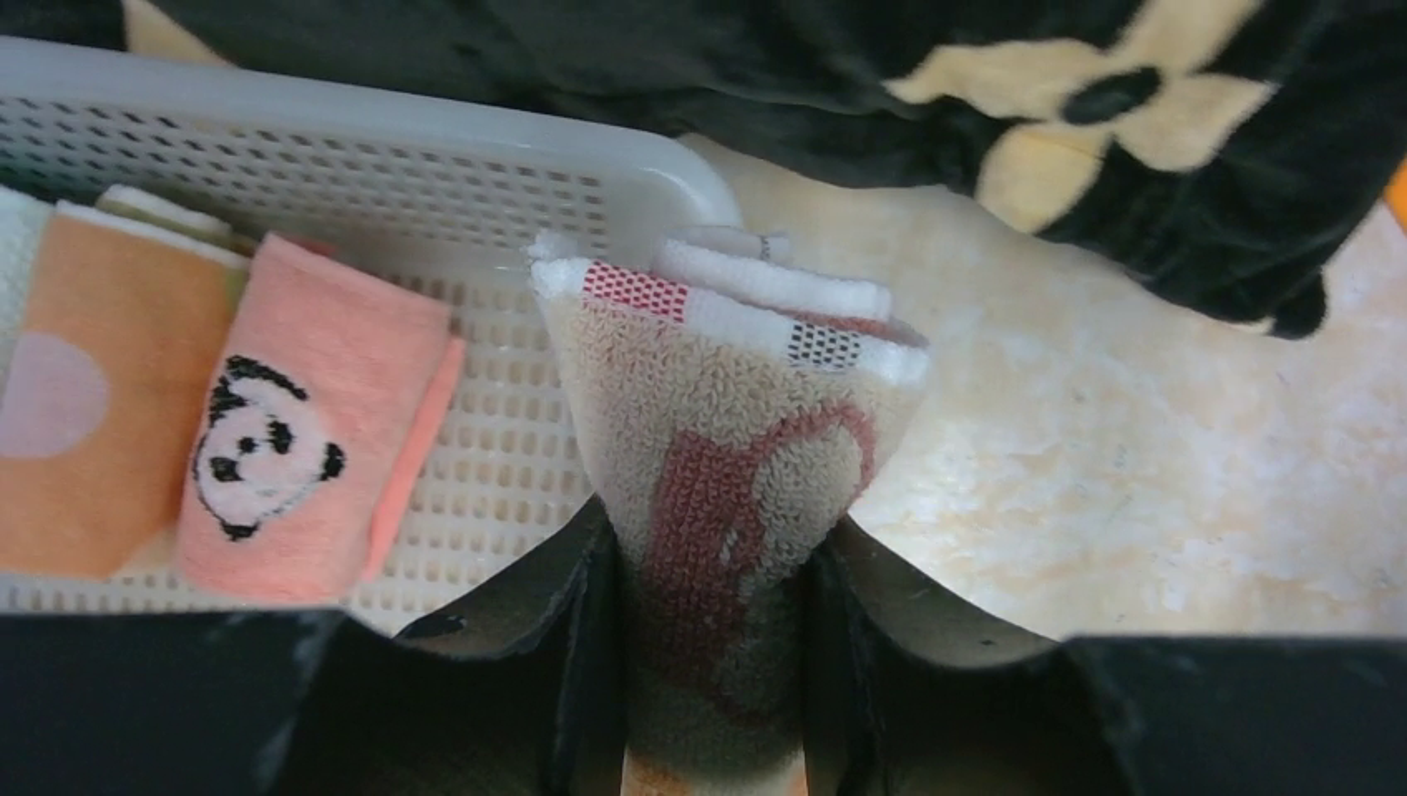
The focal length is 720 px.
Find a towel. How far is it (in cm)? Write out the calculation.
Pixel: (344, 355)
Opposite edges: (209, 401), (416, 471)
Apparent size = sqrt((416 - 209)^2 + (471 - 401)^2) = 219 px
Physical size: about 8.1 cm
Depth = focal length * physical size / apparent size = 720 * 8.1 / 219 = 26.6 cm
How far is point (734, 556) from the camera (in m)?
0.101
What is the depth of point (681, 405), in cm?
9.5
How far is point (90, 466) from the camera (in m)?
0.249
